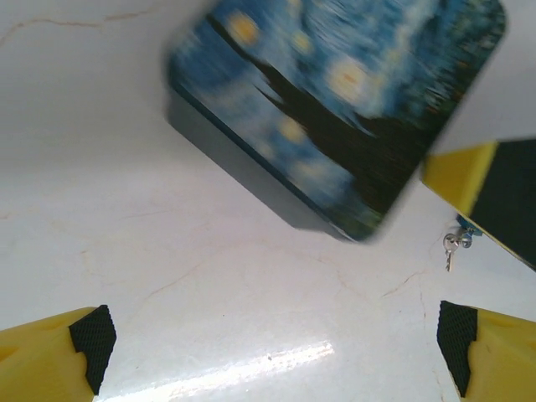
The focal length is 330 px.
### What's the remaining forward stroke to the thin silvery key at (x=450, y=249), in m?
Close to 0.159 meters.

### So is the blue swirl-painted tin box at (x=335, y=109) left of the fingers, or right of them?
Right, as far as I can tell.

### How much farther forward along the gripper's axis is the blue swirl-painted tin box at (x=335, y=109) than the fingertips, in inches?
3.6 inches along the approach axis.

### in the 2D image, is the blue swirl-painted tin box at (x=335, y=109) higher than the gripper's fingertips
Yes.

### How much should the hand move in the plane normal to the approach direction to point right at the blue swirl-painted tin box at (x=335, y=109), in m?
Go 0.029 meters to the right and 0.041 meters up.

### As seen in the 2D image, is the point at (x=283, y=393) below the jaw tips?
Yes.

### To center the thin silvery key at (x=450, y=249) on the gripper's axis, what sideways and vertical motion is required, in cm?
To line the gripper up with the thin silvery key at (x=450, y=249) in its own frame, it should move 14.8 centimeters to the right and 8.8 centimeters down.

